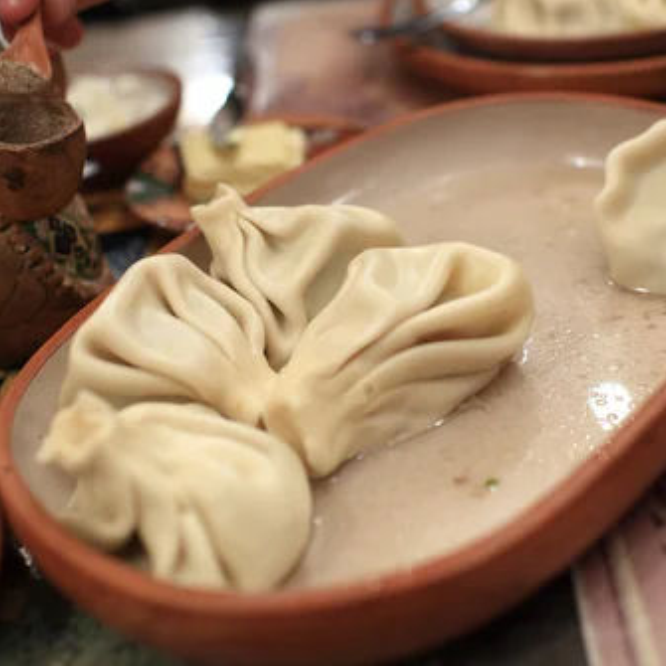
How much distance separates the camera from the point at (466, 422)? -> 51.8 centimeters.
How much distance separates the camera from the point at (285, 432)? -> 50.2 centimeters.
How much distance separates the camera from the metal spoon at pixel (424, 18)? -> 81.5 centimeters.
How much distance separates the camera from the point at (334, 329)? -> 52.3 centimeters.
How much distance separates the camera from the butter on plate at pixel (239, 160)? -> 68.1 centimeters.
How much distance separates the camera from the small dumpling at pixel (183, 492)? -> 47.3 centimeters.
